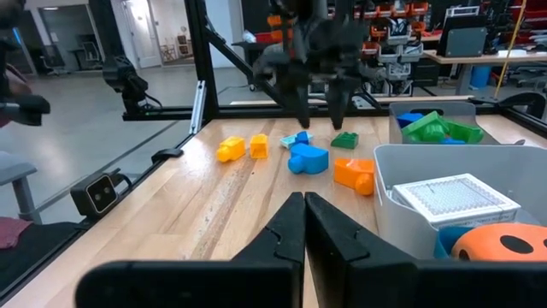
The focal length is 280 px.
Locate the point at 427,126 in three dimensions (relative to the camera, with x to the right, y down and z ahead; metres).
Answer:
(0.220, -0.042, 0.398)

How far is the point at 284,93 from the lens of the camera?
395mm

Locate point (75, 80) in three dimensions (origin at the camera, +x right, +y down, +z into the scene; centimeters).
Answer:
(-359.8, -133.9, 496.5)

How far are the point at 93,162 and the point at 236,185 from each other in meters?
2.62

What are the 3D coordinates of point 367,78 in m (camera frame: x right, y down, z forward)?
(0.140, -0.115, 0.416)

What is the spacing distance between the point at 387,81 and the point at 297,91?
211.2cm

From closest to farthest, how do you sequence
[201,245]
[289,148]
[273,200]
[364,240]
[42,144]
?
[364,240] → [201,245] → [273,200] → [289,148] → [42,144]

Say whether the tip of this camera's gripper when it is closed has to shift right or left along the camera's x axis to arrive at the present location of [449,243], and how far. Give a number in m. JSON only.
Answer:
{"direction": "right", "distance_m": 0.134}

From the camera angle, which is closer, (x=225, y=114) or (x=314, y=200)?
(x=314, y=200)

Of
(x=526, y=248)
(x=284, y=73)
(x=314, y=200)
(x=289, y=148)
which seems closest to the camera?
(x=314, y=200)

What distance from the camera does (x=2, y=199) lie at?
1791mm

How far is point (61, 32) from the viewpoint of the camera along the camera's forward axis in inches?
173.02

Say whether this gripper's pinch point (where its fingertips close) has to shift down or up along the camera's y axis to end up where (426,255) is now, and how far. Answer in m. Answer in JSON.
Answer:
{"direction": "down", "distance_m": 0.072}

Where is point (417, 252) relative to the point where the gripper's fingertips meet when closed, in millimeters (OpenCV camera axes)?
(121, 71, 145)

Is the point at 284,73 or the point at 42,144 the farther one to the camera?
the point at 42,144

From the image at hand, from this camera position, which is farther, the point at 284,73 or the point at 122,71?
the point at 122,71

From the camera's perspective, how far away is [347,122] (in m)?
0.68

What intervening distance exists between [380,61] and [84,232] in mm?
2255

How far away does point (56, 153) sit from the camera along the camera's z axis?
274.9cm

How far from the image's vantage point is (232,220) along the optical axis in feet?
1.22

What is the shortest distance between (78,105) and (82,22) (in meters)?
1.37

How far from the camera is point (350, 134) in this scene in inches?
22.24

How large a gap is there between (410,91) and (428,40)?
0.50 meters

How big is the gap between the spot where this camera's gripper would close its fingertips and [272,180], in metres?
0.35

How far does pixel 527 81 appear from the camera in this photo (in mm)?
3063

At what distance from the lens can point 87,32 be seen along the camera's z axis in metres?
4.48

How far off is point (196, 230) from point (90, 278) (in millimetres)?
340
